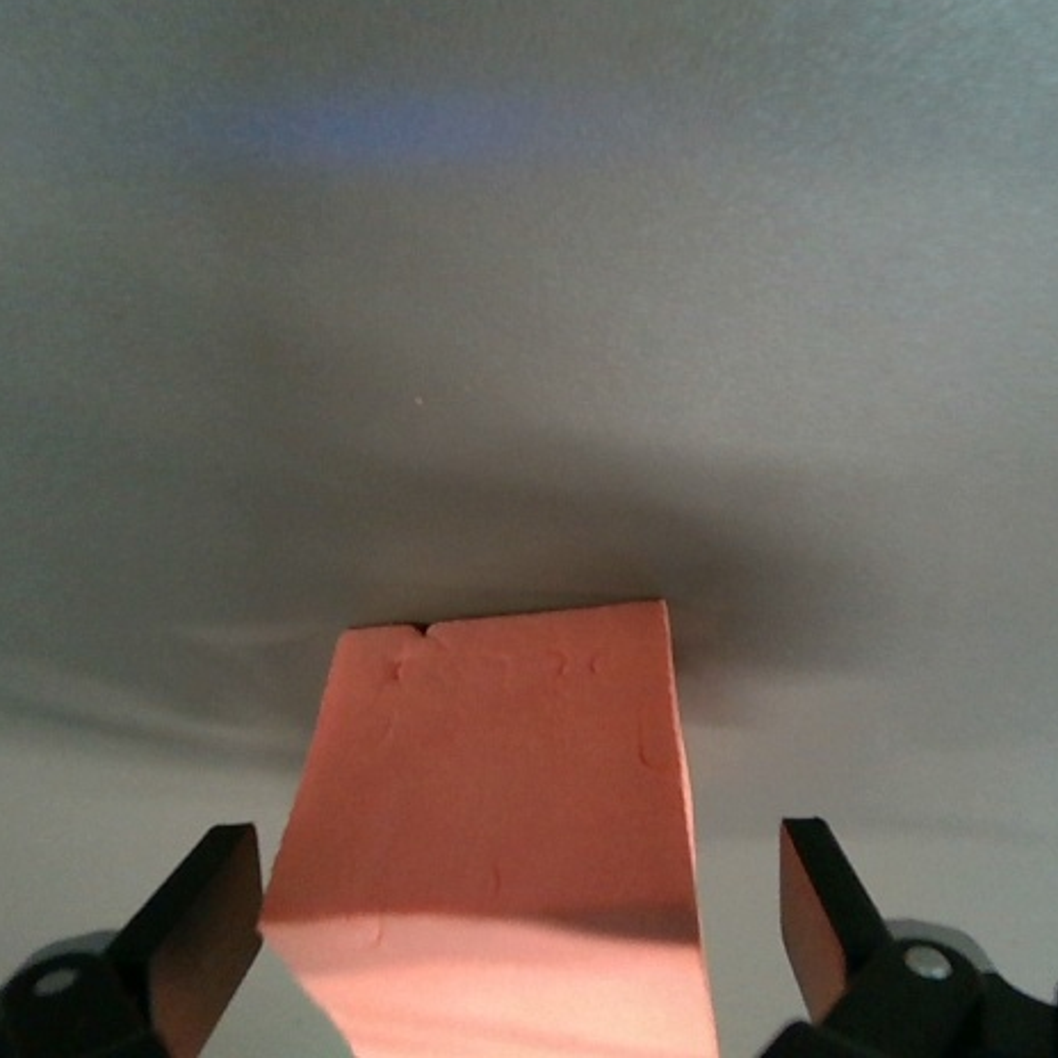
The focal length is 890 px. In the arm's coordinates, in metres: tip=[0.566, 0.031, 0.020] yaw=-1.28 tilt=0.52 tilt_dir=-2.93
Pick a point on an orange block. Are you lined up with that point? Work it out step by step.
Orange block: pixel (479, 892)
Going straight down, the gripper lands at: (522, 835)
Offset right in the picture: about -0.002 m
Offset up in the picture: about 0.031 m (as if seen from straight overhead; perspective puts the point's pixel below the landing spot)
Picture right, in the arm's axes = (cos(yaw), sin(yaw)) = (cos(-1.28), sin(-1.28)) = (0.287, -0.958)
Picture up, in the arm's axes = (-sin(yaw), cos(yaw)) = (0.958, 0.287)
Move = offset right * picture right + offset up * picture up = -0.002 * (0.287, -0.958) + 0.031 * (0.958, 0.287) = (0.029, 0.011) m
New position = tip + move = (0.566, 0.031) + (0.029, 0.011) = (0.595, 0.042) m
Length of the move = sqrt(0.029^2 + 0.011^2) = 0.031 m
Lined up (within 0.02 m)? 0.031 >= 0.02, so no
